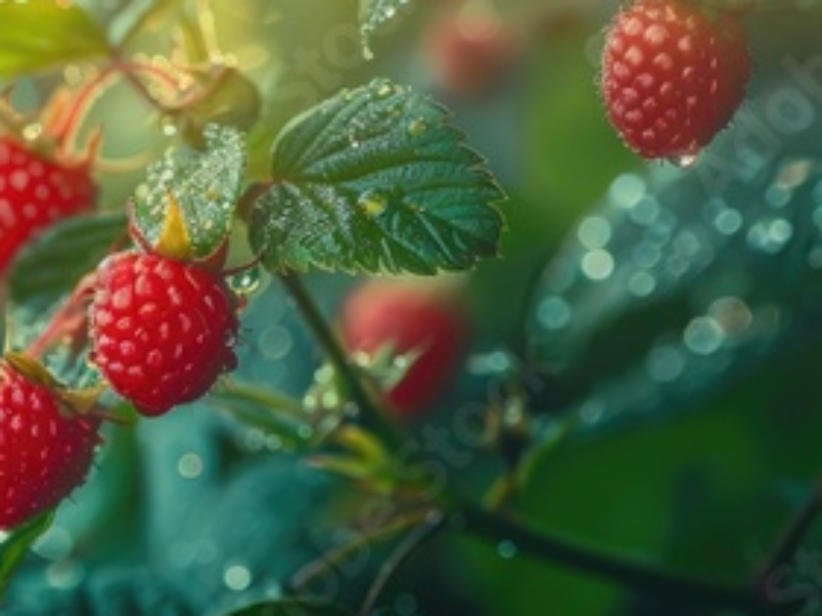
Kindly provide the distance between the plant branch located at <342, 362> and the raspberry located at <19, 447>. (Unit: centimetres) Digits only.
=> 4.7
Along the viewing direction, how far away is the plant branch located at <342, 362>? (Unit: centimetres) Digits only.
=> 36.3
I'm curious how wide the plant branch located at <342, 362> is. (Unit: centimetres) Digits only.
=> 0.2
